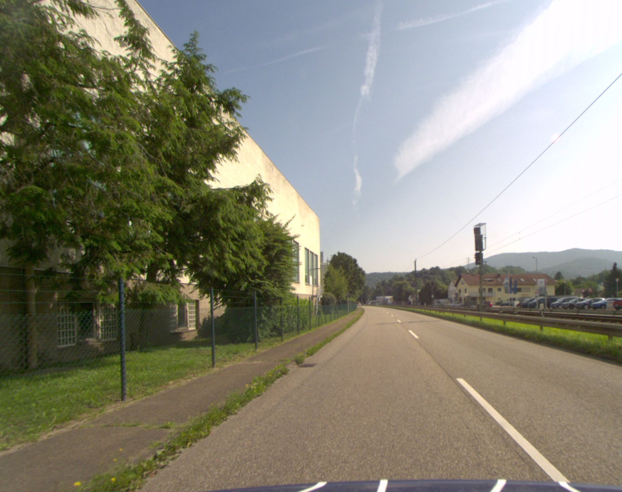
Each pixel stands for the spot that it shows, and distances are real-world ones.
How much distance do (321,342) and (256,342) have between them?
391 cm

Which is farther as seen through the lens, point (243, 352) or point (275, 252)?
point (275, 252)

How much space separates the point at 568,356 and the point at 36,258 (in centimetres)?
1225

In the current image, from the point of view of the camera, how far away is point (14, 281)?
987cm

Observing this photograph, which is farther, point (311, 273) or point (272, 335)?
point (311, 273)

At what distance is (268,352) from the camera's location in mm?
11811

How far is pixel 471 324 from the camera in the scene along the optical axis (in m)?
18.6

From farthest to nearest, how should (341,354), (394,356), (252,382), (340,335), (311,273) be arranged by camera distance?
(311,273), (340,335), (341,354), (394,356), (252,382)

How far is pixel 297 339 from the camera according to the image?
15.2m

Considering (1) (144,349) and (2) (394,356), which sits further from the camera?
(1) (144,349)

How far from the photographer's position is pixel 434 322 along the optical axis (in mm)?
22910

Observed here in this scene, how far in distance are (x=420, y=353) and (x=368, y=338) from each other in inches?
218

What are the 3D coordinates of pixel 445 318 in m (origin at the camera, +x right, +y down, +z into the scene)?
(10.97, 5.75, 26.54)

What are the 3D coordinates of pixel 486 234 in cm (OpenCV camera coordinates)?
(1389, -108, 2584)

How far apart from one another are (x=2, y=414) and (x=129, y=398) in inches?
57.3

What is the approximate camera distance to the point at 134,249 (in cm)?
894

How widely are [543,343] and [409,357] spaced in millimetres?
4694

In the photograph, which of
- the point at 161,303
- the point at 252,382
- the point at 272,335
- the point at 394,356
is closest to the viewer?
the point at 252,382

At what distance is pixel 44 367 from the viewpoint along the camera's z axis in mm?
10041

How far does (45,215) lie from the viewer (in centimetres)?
614

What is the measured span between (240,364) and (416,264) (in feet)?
200

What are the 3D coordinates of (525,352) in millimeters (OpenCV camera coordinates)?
(6269, 3028, 8888)

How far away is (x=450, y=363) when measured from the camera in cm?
805
